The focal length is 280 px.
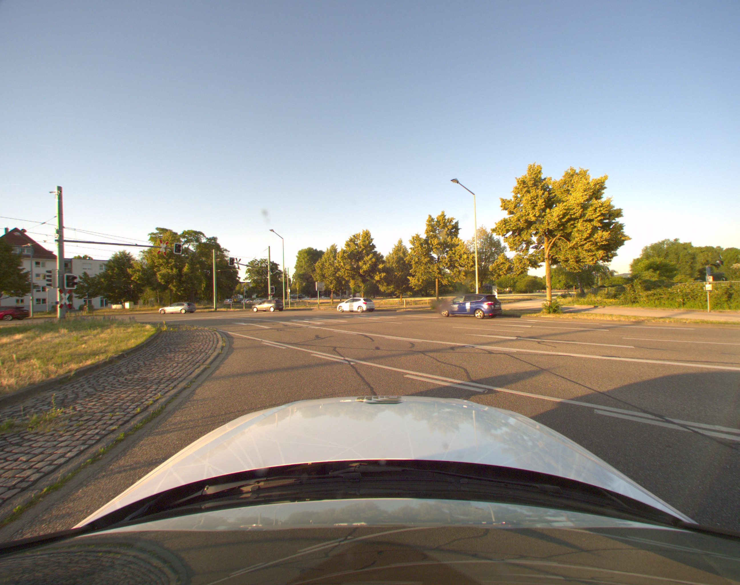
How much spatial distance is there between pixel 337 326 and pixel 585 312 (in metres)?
17.1

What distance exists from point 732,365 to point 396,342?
735 cm

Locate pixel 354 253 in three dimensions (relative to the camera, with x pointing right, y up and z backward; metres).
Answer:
(-2.39, 4.31, -32.19)

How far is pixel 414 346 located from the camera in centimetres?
829

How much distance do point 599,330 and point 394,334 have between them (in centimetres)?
836

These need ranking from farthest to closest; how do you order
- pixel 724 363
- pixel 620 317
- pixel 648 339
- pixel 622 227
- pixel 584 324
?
pixel 622 227 > pixel 620 317 > pixel 584 324 > pixel 648 339 > pixel 724 363

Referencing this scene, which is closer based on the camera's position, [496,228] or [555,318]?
[555,318]

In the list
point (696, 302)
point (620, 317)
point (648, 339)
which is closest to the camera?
point (648, 339)

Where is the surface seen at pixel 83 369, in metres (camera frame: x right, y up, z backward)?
(-5.57, -1.48, -5.29)

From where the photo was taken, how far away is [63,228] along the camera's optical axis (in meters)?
17.7

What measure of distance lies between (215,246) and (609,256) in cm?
5187

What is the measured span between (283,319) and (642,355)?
1827 centimetres

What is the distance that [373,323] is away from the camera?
15150mm

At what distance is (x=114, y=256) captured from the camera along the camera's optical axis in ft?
152

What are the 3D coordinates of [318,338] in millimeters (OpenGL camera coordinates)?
(-2054, -1701, -10097)

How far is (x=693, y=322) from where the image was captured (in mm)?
12728

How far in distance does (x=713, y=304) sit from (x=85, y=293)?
217ft

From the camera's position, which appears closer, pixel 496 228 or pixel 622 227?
pixel 622 227

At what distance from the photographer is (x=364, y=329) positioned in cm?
1236

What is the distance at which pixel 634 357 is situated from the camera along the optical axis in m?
6.55

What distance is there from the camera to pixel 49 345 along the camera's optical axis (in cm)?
824

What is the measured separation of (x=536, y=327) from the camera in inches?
502

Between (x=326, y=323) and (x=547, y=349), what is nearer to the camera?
(x=547, y=349)
